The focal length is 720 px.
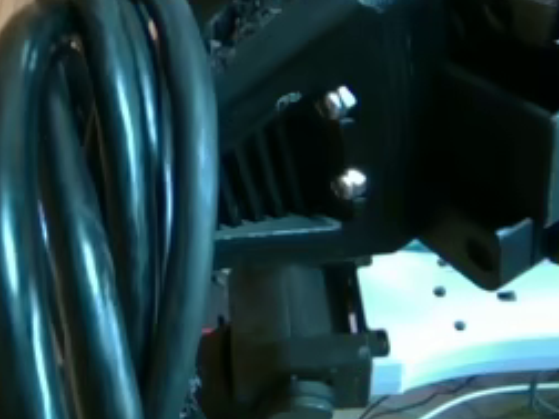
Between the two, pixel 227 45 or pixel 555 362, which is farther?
pixel 555 362

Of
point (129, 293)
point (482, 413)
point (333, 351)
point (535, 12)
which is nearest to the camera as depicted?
point (129, 293)

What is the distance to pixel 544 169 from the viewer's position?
0.465ft

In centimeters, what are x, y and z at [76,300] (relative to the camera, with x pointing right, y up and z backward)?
(-2.0, -0.9, -6.8)

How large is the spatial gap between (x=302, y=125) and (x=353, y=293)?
235mm

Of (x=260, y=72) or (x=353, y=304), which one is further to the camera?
(x=353, y=304)

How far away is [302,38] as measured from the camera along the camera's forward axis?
0.434ft

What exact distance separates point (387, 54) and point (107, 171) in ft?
0.25

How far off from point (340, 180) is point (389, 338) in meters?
0.22

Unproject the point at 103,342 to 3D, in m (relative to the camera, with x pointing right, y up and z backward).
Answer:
(-0.017, -0.013, -0.069)

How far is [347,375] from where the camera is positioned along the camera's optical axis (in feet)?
1.17

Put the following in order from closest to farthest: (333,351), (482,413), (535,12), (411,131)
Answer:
(535,12) < (411,131) < (333,351) < (482,413)

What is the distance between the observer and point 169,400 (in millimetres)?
76

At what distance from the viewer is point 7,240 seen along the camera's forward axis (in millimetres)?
62

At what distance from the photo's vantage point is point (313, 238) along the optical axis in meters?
0.16

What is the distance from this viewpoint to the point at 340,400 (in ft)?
1.20

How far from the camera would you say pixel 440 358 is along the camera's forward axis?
361mm

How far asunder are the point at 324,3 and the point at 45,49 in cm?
7.0

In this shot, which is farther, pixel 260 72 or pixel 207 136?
pixel 260 72

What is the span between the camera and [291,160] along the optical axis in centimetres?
15.5

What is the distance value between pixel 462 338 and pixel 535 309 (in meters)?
0.04

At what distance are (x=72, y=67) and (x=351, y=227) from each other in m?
0.09

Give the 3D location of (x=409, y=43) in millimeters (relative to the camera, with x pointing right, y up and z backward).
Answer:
(23, 31, -140)
